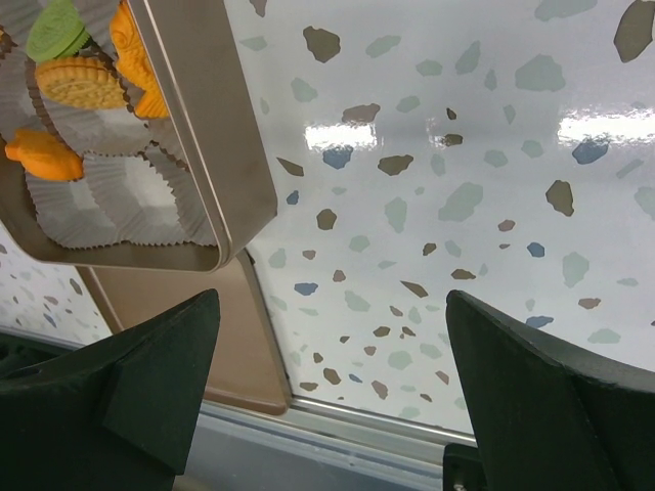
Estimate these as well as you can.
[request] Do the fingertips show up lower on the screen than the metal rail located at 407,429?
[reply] No.
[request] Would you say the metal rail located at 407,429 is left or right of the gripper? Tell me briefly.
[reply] Right, as far as I can tell.
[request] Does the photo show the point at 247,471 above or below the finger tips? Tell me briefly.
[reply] The point at 247,471 appears below the finger tips in the photo.
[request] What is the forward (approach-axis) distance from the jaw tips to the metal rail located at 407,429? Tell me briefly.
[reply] Around 16 millimeters to go.
